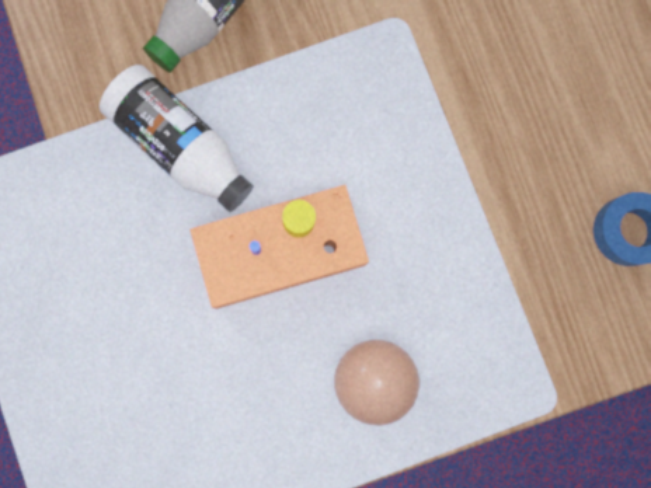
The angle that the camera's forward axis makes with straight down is 8 degrees.
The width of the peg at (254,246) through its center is 8 millimeters.
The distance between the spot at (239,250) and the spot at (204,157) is 77 millimeters.
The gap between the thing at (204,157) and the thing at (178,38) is 12 millimeters.
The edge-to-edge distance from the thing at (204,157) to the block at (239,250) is 6 millimeters.
